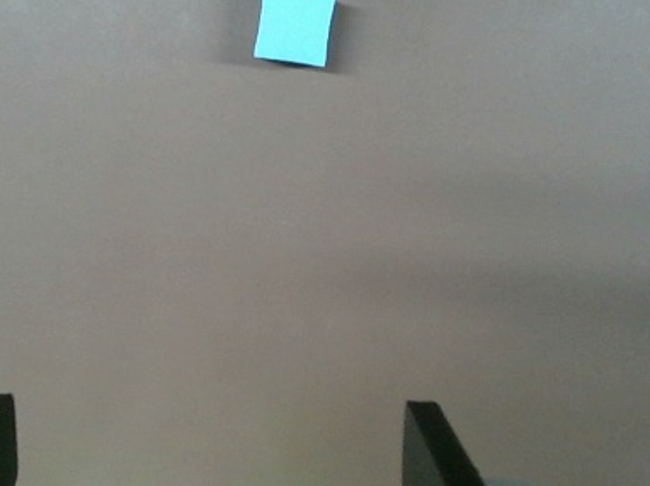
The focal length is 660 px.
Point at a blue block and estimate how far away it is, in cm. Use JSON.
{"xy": [293, 28], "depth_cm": 53.8}
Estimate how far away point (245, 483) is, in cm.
68.8
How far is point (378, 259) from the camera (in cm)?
63.2
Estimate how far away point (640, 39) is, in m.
0.578
